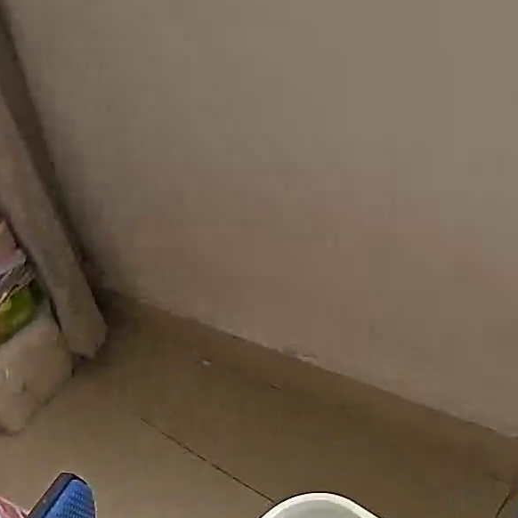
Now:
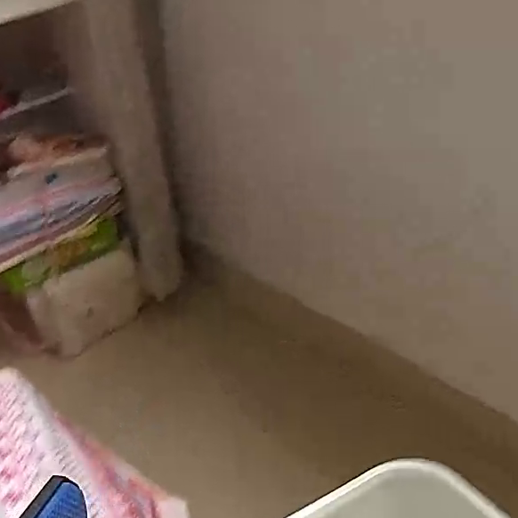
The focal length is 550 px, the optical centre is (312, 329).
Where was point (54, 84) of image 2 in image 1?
out of view
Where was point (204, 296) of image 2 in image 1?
[132, 344]
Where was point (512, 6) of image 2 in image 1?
out of view
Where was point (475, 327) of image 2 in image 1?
[381, 323]
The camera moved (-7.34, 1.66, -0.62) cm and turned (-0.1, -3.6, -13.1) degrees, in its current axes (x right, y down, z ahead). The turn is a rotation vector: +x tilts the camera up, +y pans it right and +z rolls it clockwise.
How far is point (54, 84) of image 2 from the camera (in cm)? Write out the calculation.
Match in image 1: out of view, so can't triangulate
Depth ~ 97.8 cm
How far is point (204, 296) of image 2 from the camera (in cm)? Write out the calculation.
Match in image 1: (132, 344)
Lens distortion: too large to triangulate
Depth ~ 108.7 cm
